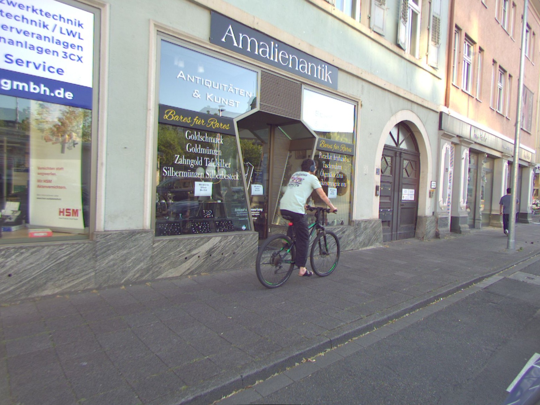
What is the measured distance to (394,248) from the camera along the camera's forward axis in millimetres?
7964

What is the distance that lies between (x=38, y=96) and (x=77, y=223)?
148 centimetres

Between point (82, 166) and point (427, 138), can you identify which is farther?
point (427, 138)

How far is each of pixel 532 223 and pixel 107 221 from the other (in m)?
19.7

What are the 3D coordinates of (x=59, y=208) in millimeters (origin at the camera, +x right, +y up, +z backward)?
(-2676, -67, -4302)

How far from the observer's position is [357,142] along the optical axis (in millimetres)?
7560

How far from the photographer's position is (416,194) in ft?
33.2

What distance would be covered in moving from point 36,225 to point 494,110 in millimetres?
15863

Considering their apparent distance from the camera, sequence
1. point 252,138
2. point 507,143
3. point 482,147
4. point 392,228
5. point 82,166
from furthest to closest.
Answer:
point 507,143, point 482,147, point 252,138, point 392,228, point 82,166

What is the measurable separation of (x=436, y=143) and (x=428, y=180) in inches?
44.0

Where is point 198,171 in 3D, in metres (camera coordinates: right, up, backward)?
(-1.23, 0.52, -5.81)

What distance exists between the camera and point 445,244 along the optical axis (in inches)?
353

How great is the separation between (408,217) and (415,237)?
0.58 m

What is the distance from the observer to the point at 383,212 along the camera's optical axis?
28.8ft

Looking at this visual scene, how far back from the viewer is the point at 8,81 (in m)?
3.53

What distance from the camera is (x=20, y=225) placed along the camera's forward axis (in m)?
4.44

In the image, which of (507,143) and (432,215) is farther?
(507,143)

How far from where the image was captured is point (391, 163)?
29.9 feet

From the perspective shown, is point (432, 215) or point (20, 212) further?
point (432, 215)

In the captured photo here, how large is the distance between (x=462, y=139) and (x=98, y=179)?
11550 millimetres

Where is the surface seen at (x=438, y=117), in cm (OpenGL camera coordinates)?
(515, 251, -1013)

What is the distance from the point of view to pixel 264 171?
7.00 metres

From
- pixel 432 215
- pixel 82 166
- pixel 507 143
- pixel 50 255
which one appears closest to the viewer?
pixel 50 255
